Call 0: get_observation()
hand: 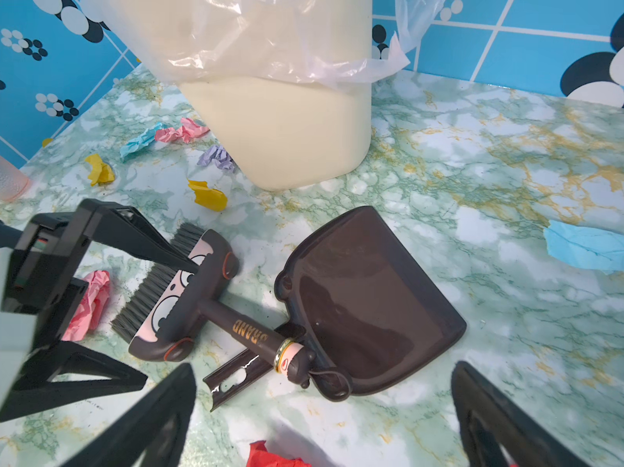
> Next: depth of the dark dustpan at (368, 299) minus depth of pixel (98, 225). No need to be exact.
about 9 cm
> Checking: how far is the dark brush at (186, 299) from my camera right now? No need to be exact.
about 30 cm
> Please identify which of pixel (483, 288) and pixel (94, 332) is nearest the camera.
pixel (483, 288)
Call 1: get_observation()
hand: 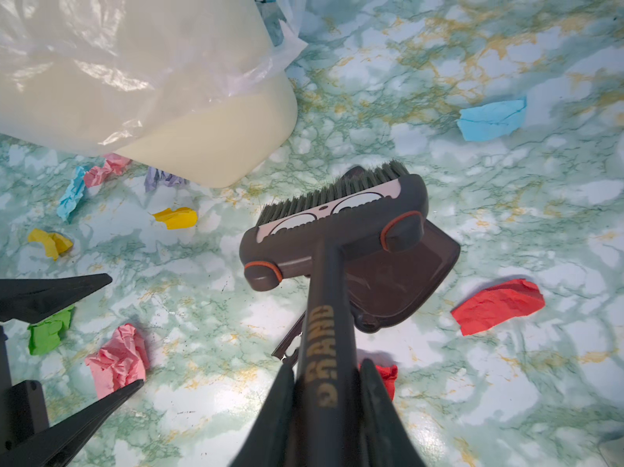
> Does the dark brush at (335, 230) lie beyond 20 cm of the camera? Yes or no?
no
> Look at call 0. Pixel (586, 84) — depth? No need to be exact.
about 30 cm
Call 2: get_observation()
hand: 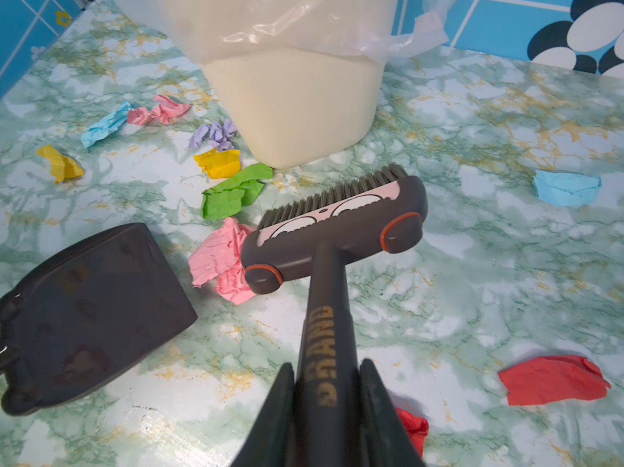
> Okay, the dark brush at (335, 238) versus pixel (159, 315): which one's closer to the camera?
the dark brush at (335, 238)
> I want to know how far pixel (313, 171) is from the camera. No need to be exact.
about 36 cm
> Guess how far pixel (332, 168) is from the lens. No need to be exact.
about 36 cm
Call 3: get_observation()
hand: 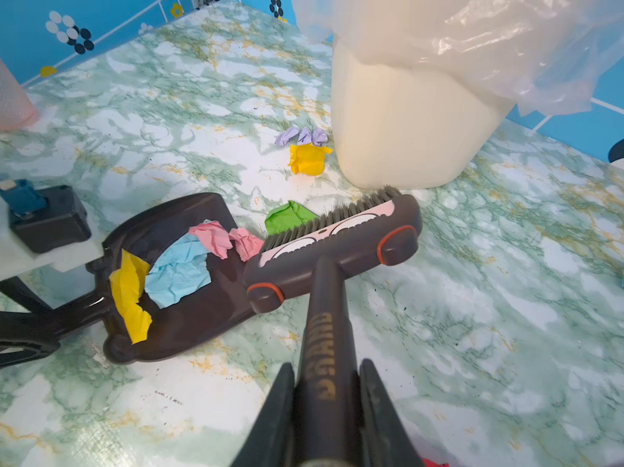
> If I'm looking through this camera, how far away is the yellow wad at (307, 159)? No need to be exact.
about 35 cm
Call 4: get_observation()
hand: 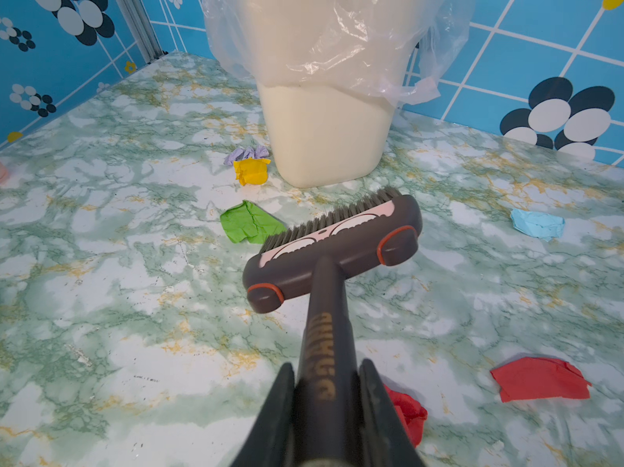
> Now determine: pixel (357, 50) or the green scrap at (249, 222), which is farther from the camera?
the green scrap at (249, 222)
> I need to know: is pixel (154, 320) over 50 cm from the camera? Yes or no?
no
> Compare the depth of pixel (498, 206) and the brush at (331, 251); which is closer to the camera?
the brush at (331, 251)
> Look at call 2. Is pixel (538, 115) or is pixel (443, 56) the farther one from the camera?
pixel (443, 56)
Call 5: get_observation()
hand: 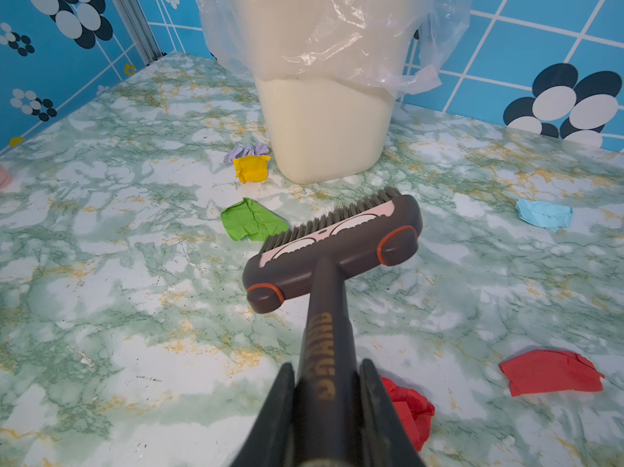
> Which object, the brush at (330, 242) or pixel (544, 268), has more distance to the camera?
pixel (544, 268)
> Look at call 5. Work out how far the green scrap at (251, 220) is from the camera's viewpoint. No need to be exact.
about 38 cm
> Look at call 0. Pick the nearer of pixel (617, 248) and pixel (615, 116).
pixel (617, 248)
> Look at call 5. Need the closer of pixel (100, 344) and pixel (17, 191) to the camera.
pixel (100, 344)
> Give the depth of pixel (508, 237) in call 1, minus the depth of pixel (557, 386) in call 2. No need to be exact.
5 cm
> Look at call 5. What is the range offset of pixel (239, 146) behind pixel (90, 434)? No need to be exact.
about 20 cm
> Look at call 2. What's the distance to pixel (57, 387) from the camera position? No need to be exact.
about 24 cm
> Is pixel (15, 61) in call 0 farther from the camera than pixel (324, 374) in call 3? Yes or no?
yes
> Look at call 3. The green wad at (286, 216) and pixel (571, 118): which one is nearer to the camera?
the green wad at (286, 216)
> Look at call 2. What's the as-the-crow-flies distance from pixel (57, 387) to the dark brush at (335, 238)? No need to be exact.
about 27 cm
